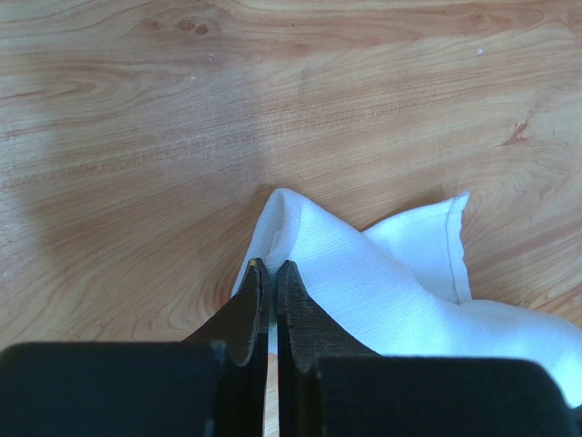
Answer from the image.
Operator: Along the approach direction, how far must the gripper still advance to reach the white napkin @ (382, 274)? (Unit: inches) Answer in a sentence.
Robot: The fingertips would draw level with the white napkin @ (382, 274) after a forward move of 0.4 inches.
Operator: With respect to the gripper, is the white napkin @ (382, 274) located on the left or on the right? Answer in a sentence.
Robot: In this image, the white napkin @ (382, 274) sits on the gripper's right.
